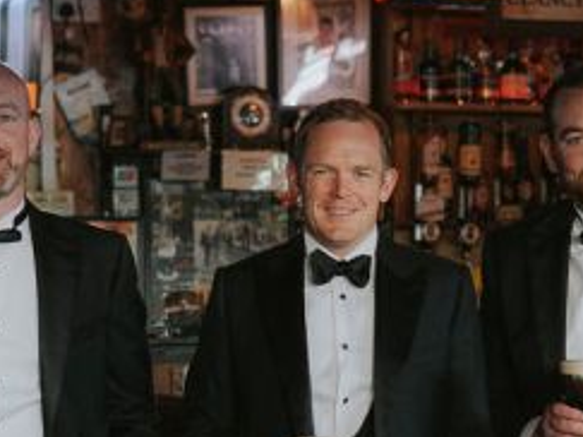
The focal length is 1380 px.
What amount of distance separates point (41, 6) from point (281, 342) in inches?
125

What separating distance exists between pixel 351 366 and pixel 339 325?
3.4 inches

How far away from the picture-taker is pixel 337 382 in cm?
271

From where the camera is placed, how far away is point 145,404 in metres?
3.02

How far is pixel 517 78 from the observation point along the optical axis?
23.2ft

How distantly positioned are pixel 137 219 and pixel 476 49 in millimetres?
1996

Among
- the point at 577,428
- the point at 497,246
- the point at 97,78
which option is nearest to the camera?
the point at 577,428

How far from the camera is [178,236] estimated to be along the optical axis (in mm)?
6682

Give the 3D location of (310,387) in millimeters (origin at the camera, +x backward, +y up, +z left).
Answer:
(-2700, -332, -38)

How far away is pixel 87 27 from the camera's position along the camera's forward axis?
643 cm

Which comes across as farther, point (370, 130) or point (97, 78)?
point (97, 78)

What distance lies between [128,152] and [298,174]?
149 inches

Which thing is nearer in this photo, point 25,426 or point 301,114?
point 25,426

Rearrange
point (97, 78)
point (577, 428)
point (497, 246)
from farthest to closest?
point (97, 78)
point (497, 246)
point (577, 428)

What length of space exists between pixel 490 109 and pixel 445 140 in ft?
0.94

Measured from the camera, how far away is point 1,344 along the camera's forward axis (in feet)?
9.31

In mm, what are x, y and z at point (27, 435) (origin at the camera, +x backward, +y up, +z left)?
(-2811, -437, 528)

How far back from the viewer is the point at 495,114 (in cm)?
714

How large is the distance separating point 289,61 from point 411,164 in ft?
2.83

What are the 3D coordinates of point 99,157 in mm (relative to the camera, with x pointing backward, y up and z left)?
(-6497, 283, 888)

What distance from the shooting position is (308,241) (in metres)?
2.83

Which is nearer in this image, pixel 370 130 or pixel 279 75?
pixel 370 130

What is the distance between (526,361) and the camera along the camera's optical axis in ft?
9.39
